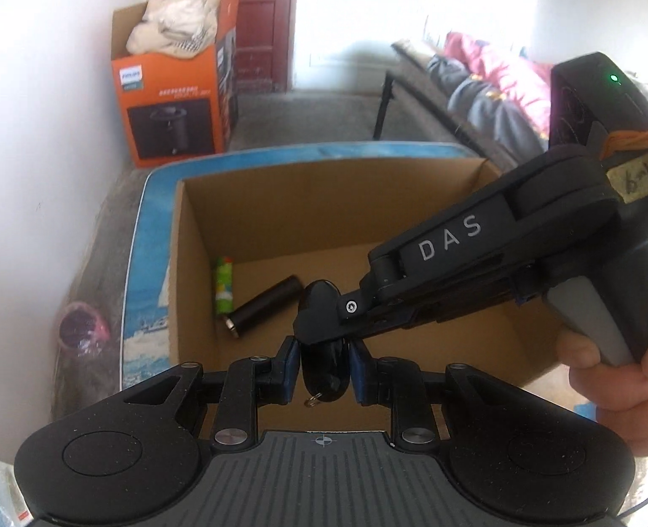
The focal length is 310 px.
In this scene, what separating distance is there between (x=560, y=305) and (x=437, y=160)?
21.5 centimetres

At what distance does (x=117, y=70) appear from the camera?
818mm

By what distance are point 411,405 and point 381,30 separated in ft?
6.83

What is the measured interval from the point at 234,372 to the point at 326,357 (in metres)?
0.05

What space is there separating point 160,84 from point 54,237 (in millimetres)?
651

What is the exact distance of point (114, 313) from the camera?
75.2cm

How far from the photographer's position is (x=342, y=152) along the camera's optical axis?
0.48 metres

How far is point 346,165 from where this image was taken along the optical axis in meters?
0.26

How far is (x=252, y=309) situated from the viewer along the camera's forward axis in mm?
259

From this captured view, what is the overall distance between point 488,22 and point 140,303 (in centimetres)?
242.5

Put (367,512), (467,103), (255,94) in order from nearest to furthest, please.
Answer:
(367,512) < (467,103) < (255,94)

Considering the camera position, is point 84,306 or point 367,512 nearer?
point 367,512

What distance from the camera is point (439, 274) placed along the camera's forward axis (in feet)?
0.28

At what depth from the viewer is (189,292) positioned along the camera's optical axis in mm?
186

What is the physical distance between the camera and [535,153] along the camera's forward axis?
506mm

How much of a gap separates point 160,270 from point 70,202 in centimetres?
82.2

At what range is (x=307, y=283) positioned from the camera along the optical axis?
0.998 feet

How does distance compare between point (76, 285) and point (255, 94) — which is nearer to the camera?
point (76, 285)

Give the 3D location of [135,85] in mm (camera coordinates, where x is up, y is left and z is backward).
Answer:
(667, 699, -886)

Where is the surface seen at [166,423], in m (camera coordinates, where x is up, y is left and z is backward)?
(-0.036, 0.036, -0.059)

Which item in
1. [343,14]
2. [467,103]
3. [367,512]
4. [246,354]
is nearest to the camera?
[367,512]

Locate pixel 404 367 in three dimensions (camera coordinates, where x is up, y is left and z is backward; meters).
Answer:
(-0.033, -0.026, -0.096)

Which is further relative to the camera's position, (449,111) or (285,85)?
(285,85)
